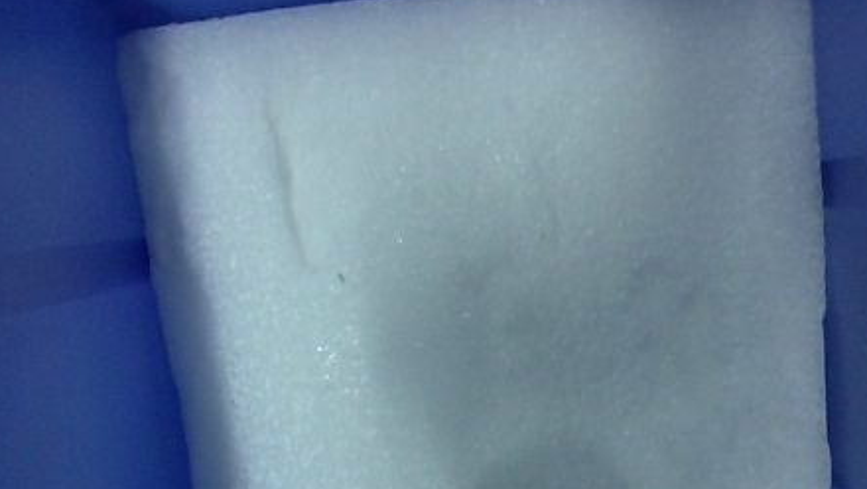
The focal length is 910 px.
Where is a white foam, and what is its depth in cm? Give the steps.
Pixel: (487, 235)
Edge pixels: (189, 441), (821, 385)
Size in pixels = √((821 − 189)² + (441 − 385)²) = 634 px
Real size ≈ 16.5 cm
Distance = focal length × real size ÷ size in pixels = 910 × 16.5 ÷ 634 = 23.7 cm
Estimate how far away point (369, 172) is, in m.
0.230
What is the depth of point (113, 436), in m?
0.214
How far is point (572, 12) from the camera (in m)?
0.223
